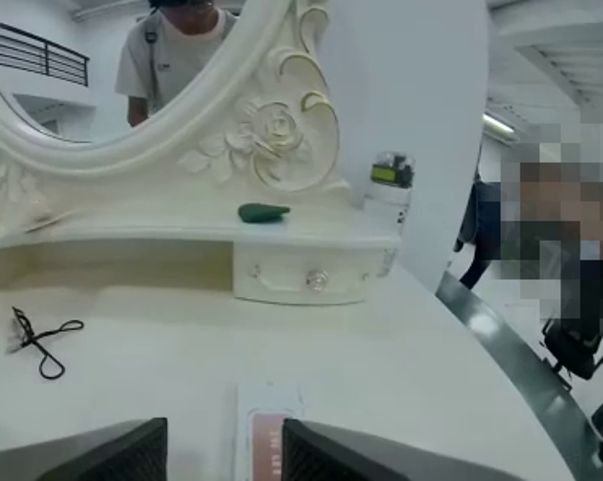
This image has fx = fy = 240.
### From where this photo was taken, how far away is the spot at (321, 358)?
20.6 centimeters

### Tell me the distance from the camera to the spot at (109, 229).
20.6 centimeters

### Check if the spot at (112, 382) is closer to camera than the spot at (278, 265).
Yes

### What depth would a depth sensor at the camera report for the spot at (51, 229)?
18.7 centimeters

### the depth at the spot at (260, 135)?
30.9 centimeters

### Estimate the distance from the camera to the spot at (47, 177).
24.3 centimeters

